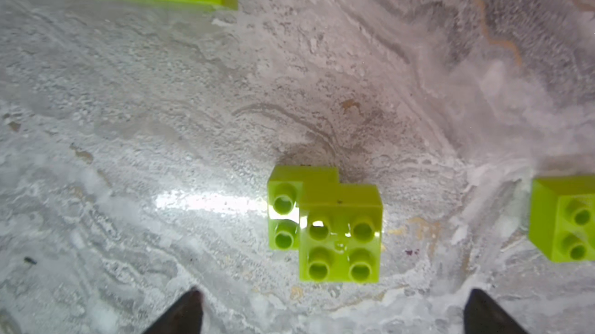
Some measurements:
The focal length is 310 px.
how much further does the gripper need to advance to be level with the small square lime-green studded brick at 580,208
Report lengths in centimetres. The small square lime-green studded brick at 580,208: 4 centimetres.
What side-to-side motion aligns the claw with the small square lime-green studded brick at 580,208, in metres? Around 0.11 metres to the right.
